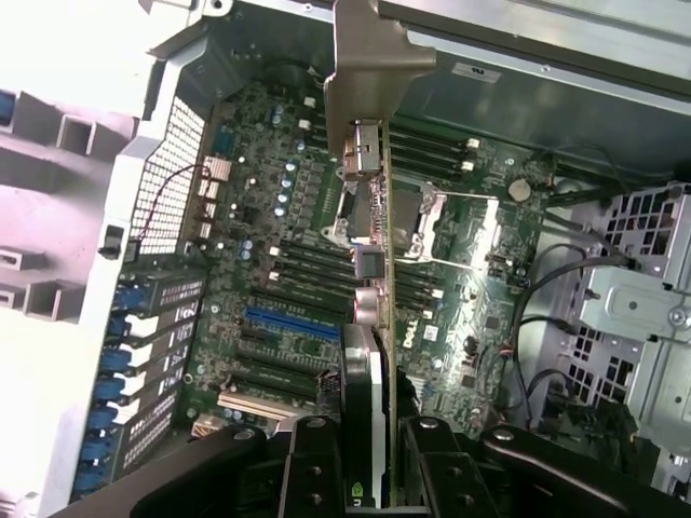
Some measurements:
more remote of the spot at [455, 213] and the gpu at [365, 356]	The spot at [455, 213].
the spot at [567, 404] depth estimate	32.2 cm.
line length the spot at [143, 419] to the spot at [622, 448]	35.7 cm.
